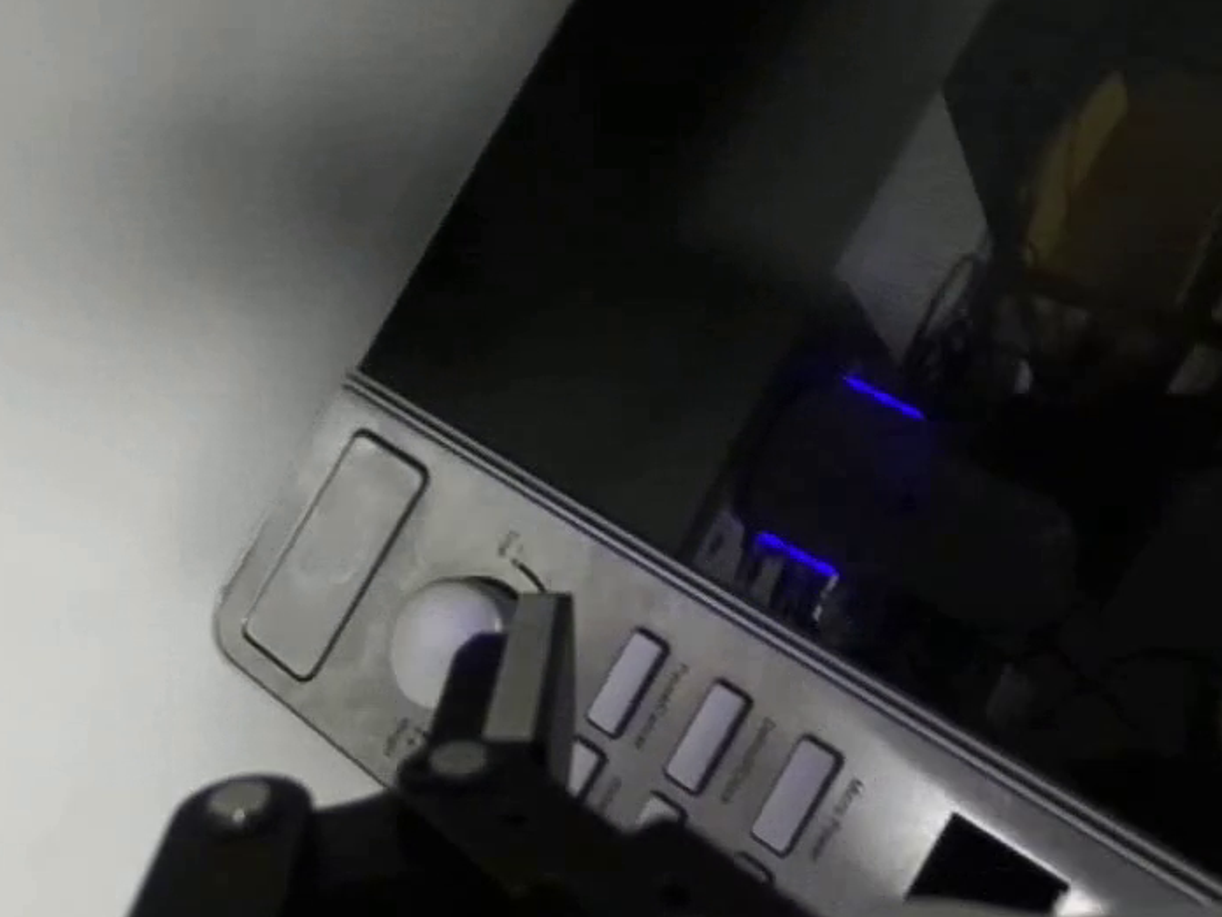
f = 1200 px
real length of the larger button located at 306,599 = 58 mm
